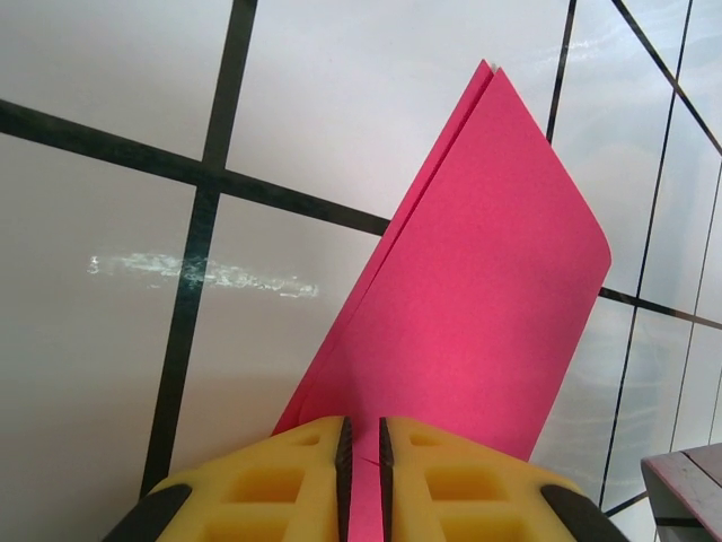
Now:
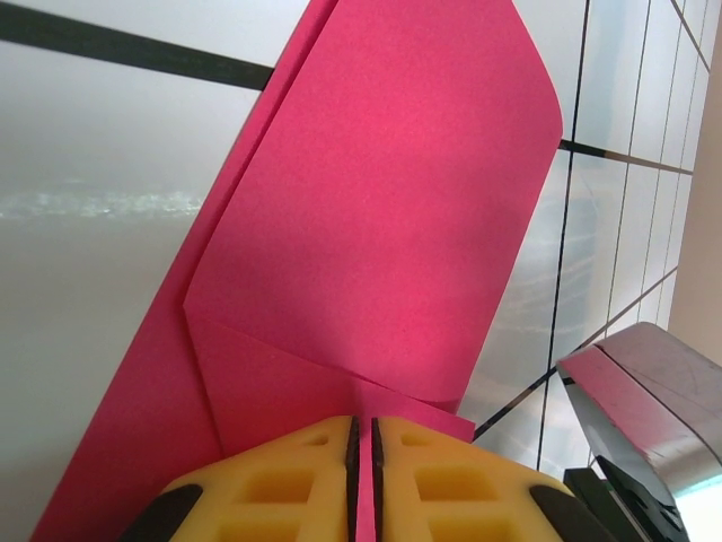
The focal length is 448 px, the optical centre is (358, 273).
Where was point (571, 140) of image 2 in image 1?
[635, 296]
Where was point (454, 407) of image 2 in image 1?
hidden
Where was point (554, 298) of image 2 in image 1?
[608, 444]
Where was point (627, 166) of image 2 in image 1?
[692, 325]
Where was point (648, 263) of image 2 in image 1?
[716, 426]
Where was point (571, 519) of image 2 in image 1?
on the gripper
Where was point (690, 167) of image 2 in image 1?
out of view
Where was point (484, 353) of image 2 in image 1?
hidden
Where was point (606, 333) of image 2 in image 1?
hidden
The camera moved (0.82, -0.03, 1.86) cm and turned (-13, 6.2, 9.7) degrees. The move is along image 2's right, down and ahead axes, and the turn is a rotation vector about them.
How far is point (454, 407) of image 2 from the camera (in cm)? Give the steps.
In image 1: hidden, so can't triangulate
Depth ≈ 13.6 cm
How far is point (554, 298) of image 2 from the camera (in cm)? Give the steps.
In image 1: (608, 444)
Lens distortion: small
Corrected for the turn = (608, 444) rotated by (13, -6.2, -9.7) degrees = (552, 294)
Shift in y = 294 − 298 = -4 px, too small to triangulate
Depth ≈ 19.2 cm
